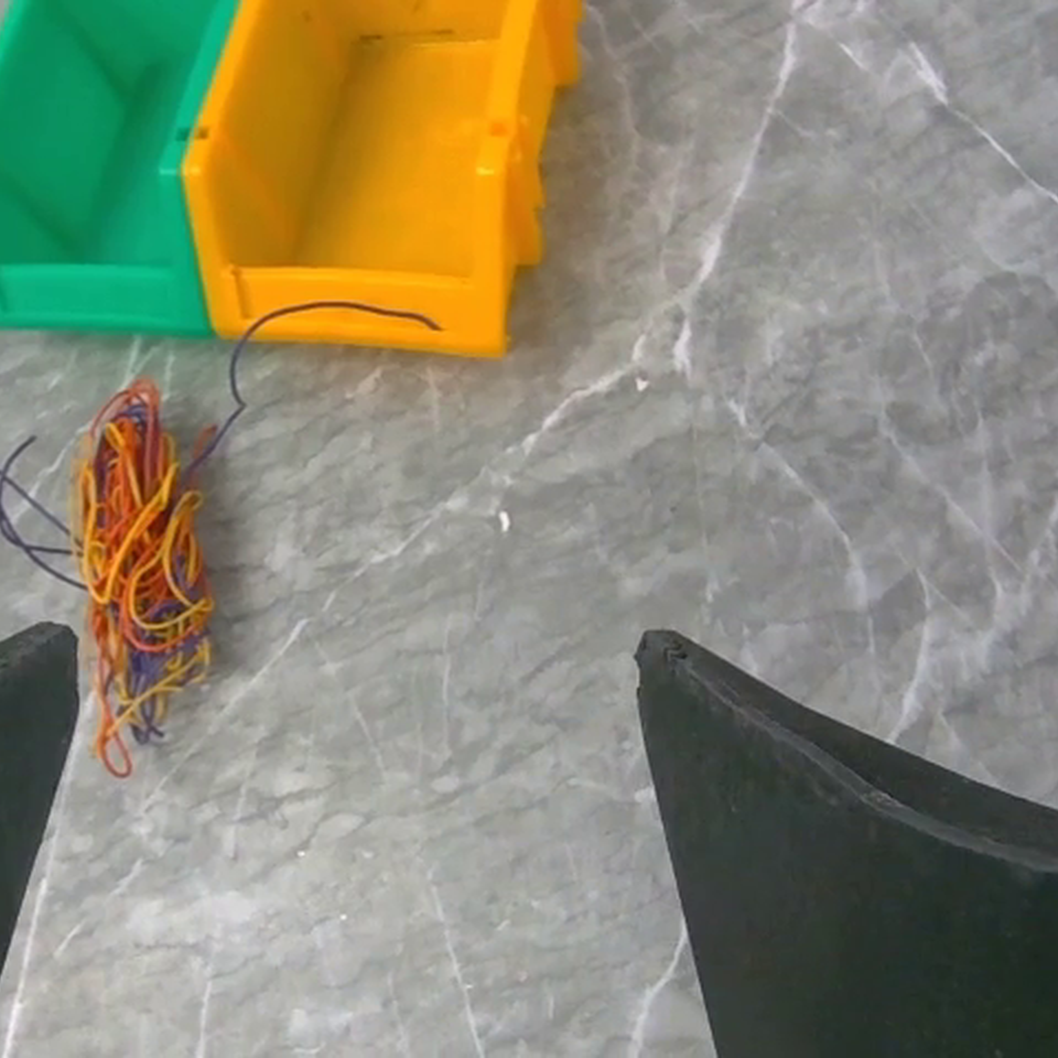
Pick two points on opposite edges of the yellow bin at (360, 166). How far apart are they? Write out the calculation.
Physical size ≈ 12.7 cm
Opposite edges: (189, 152), (538, 179)
Size in pixels = sqrt((538 - 189)^2 + (179 - 152)^2) = 350 px
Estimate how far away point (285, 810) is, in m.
0.339
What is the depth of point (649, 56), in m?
0.403
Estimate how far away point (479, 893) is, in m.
0.311
